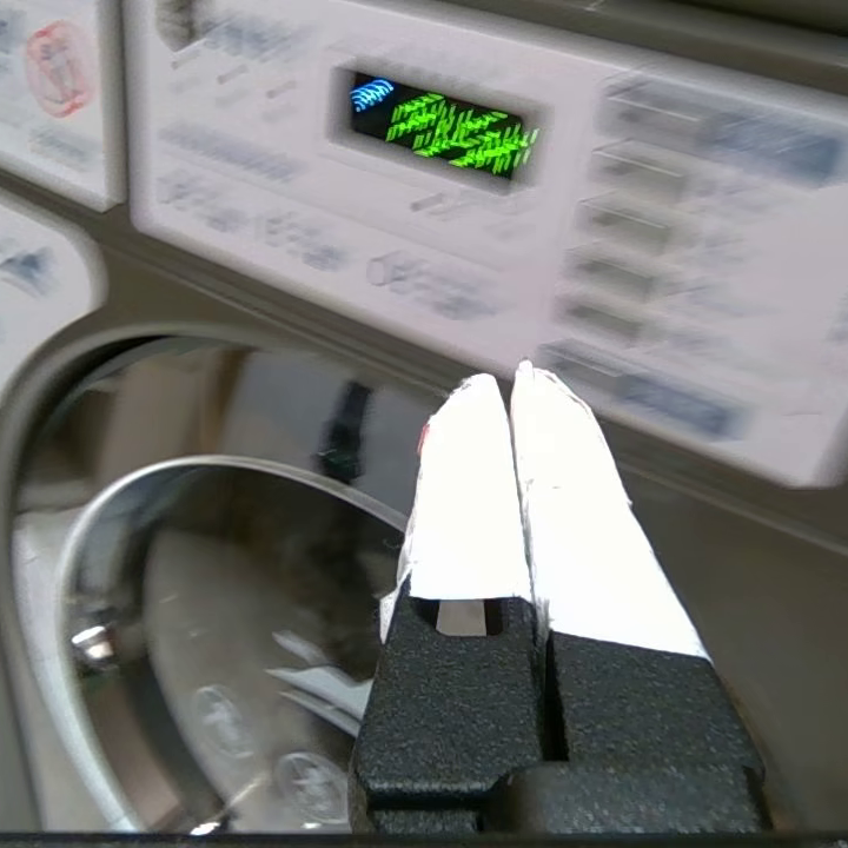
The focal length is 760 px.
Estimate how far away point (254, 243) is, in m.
0.30
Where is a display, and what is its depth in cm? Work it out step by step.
Pixel: (459, 133)
Edges: (429, 160), (447, 94)
Size in the image = sqrt((447 - 429)**2 + (160 - 94)**2) = 68 px
Real size ~ 2.1 cm
Depth = focal length * real size / size in the image = 760 * 2.1 / 68 = 23.5 cm
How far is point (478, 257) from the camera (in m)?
0.26
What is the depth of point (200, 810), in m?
0.57
